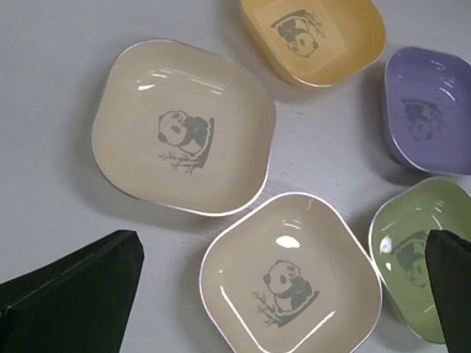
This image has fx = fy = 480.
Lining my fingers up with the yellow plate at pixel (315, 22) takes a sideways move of 23 mm right.
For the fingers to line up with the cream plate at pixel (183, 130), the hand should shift 96 mm left.
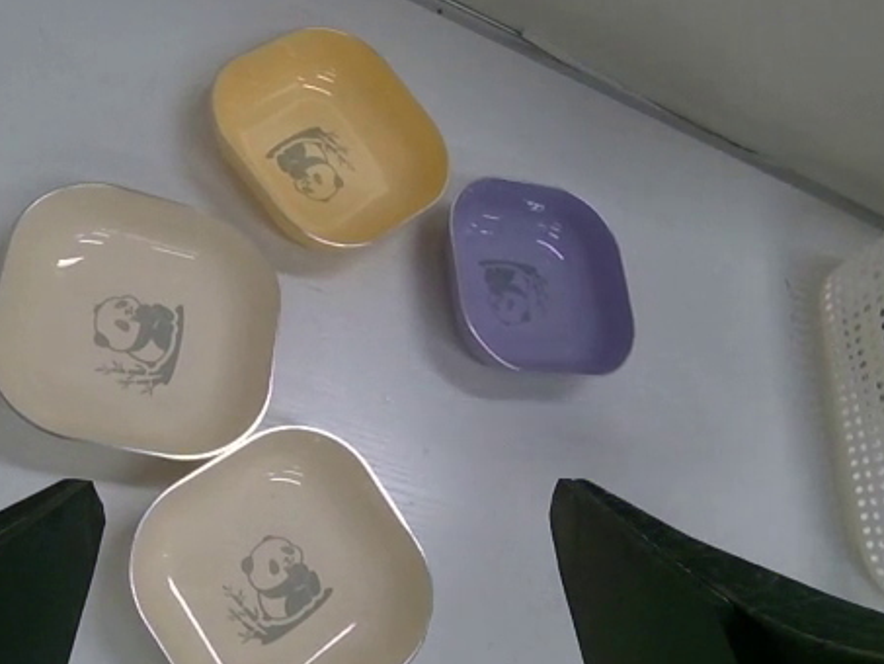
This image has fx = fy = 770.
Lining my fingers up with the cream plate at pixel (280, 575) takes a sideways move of 33 mm left.
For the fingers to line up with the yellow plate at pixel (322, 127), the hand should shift 13 mm left.
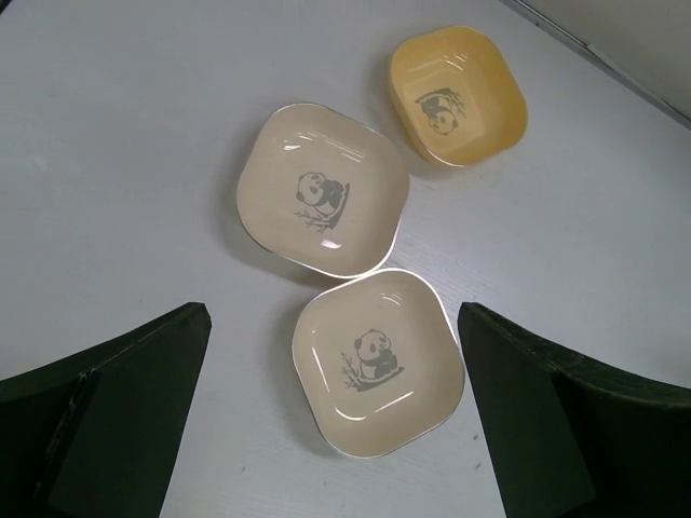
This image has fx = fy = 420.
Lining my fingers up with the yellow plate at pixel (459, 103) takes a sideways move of 128 mm right.
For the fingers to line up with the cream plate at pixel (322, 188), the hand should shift 18 mm left.
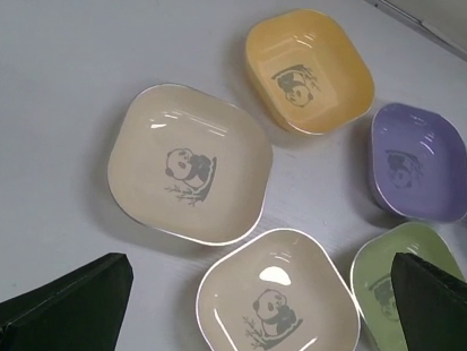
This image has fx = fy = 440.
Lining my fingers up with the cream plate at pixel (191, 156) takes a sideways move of 77 mm left.
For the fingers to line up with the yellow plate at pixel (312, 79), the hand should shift 49 mm right.
